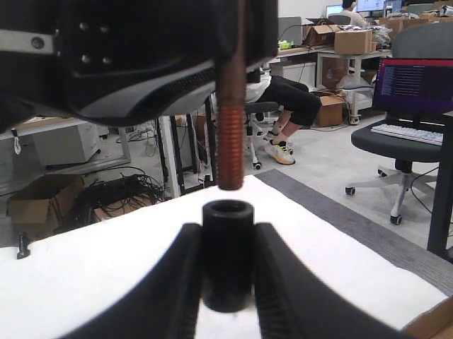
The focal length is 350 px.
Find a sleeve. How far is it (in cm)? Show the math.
Position in the image: (228, 260)
Edge pixels: (227, 200), (227, 313)
Apparent size = 313 − 200 = 113 px
Physical size ≈ 3.5 cm
Depth = focal length × physical size ÷ apparent size = 350 × 3.5 ÷ 113 = 10.8 cm
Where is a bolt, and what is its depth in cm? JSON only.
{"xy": [231, 128], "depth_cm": 10.2}
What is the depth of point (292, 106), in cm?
260.5
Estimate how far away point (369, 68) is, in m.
3.571
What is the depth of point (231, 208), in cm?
11.2
